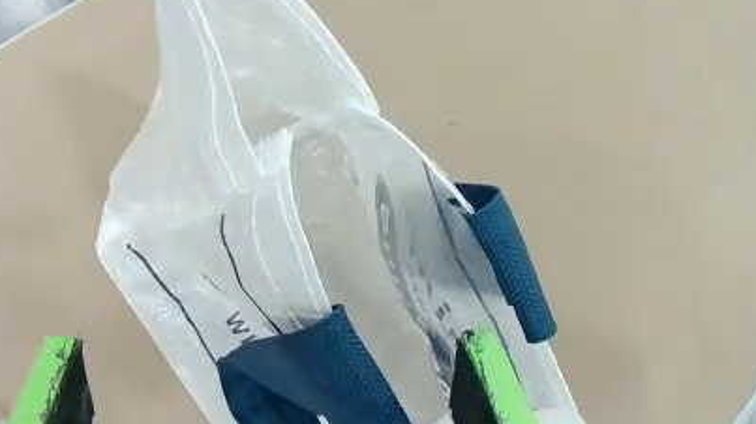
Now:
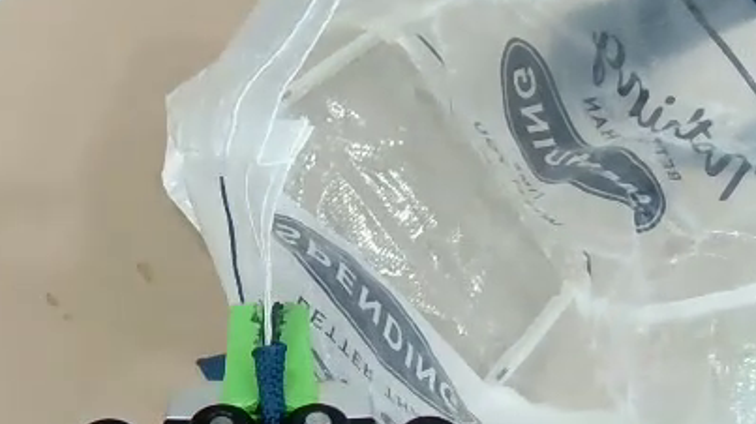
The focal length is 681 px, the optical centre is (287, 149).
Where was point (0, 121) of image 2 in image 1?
out of view
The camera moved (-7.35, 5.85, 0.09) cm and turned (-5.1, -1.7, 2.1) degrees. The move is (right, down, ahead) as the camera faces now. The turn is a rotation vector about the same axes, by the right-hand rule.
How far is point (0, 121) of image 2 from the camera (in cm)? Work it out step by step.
In image 1: out of view, so can't triangulate
Depth ≈ 38.4 cm
